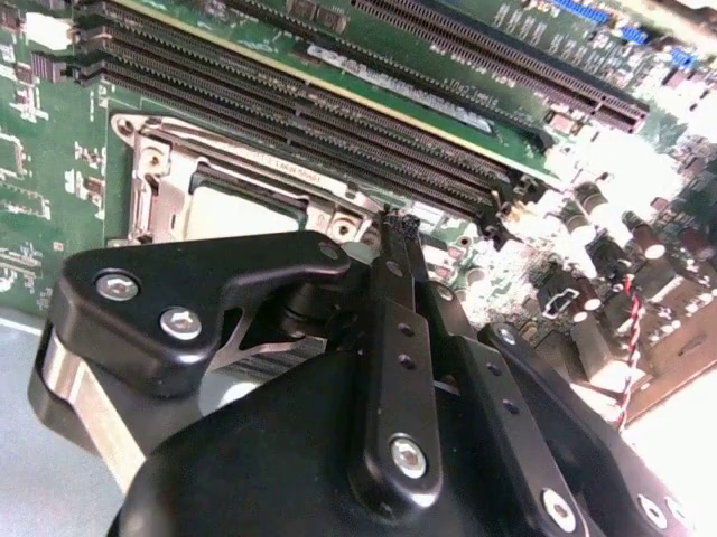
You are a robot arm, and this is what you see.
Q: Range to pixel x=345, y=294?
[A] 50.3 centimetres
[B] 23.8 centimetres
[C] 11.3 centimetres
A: C
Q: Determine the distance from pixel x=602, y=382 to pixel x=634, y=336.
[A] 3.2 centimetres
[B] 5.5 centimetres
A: A
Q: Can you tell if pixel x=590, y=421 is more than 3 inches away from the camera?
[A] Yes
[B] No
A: A
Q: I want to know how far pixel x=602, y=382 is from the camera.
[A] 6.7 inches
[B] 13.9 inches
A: A
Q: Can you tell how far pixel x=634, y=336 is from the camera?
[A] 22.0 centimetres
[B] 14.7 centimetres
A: B
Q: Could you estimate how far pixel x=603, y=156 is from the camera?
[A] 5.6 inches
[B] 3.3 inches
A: A
